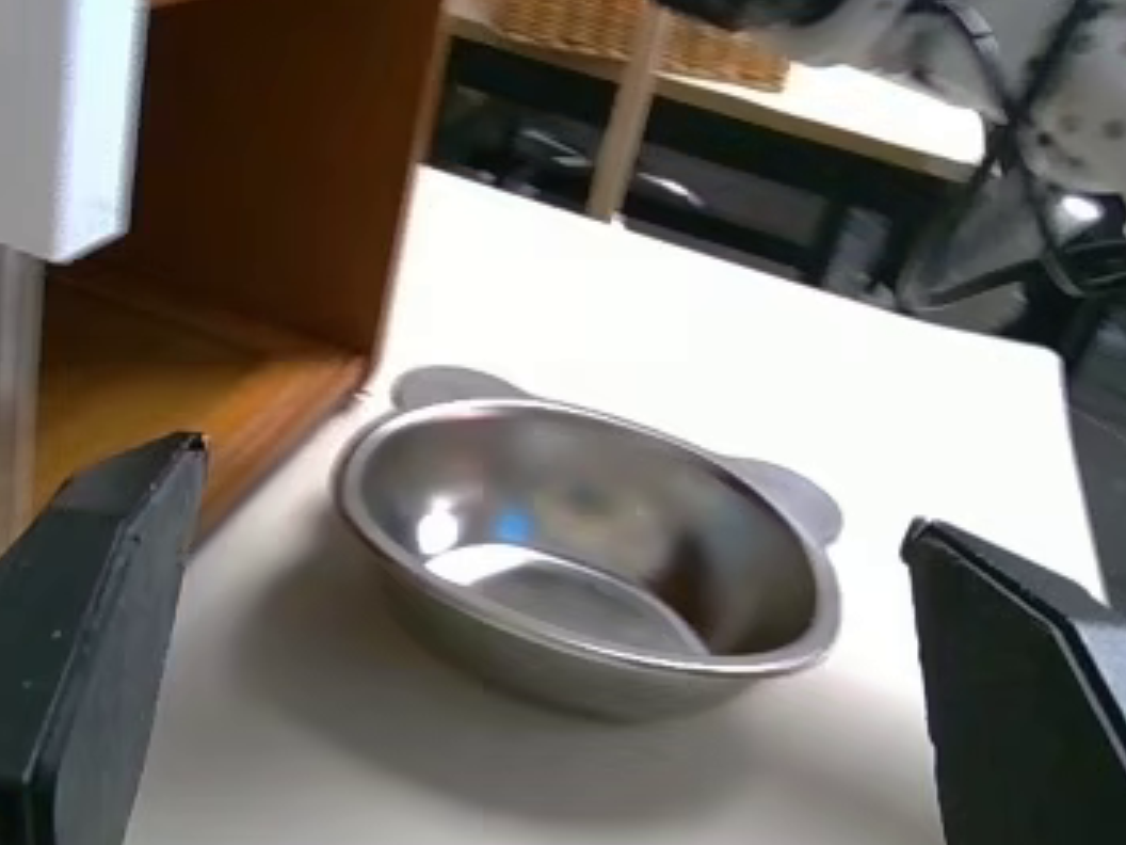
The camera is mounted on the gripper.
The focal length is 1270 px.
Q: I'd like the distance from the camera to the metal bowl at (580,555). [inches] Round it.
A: approximately 16 in
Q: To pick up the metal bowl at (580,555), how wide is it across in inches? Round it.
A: approximately 5 in
